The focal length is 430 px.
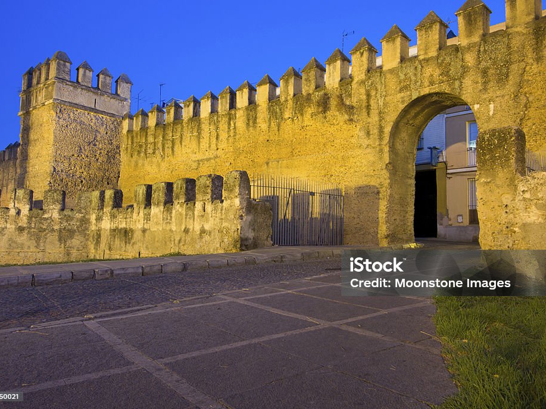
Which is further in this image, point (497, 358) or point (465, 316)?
point (465, 316)

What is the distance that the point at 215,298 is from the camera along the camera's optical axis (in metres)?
4.58

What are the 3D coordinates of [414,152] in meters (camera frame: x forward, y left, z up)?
(12.78, -4.21, 1.55)

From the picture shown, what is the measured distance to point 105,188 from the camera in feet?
66.7

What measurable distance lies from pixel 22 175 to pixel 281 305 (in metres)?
19.6

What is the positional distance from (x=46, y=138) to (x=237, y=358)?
19019 millimetres

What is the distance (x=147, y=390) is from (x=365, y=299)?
2.71 metres

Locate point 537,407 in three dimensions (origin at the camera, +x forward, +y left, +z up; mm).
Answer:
(1709, -1064, -816)

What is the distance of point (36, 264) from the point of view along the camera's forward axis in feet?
26.3

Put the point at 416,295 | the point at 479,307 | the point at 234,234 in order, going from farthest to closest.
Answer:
the point at 234,234 → the point at 416,295 → the point at 479,307

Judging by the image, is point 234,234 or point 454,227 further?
point 454,227

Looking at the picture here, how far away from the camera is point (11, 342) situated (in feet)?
9.69

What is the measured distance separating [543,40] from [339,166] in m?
6.02

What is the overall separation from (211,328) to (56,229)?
1323 cm

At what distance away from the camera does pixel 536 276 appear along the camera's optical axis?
14.9ft

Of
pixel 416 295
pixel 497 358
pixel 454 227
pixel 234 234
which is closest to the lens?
pixel 497 358

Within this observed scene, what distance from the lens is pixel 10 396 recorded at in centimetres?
205

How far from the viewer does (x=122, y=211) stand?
13149 millimetres

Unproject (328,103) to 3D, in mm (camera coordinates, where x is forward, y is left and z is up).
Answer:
(13553, -1748, 3181)

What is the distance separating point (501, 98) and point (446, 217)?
31.6ft

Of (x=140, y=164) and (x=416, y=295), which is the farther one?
(x=140, y=164)

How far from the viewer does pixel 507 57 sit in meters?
9.93

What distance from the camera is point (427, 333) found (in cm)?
310
